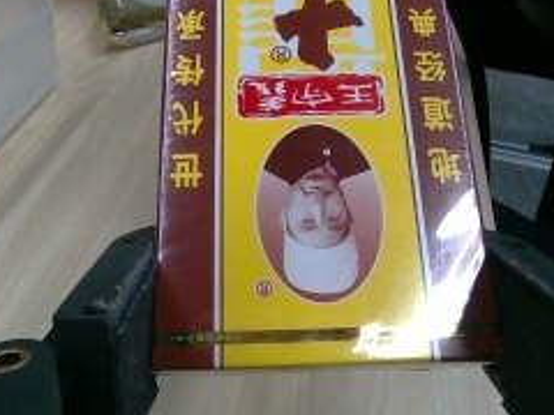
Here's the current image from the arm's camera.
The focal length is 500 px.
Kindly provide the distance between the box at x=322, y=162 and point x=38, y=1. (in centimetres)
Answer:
26.5
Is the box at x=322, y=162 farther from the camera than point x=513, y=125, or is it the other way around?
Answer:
point x=513, y=125
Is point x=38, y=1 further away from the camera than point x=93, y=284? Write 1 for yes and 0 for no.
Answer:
1
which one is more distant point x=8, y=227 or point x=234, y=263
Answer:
point x=8, y=227
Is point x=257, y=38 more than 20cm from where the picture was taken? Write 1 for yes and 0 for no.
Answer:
0
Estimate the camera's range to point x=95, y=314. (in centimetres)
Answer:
6.9
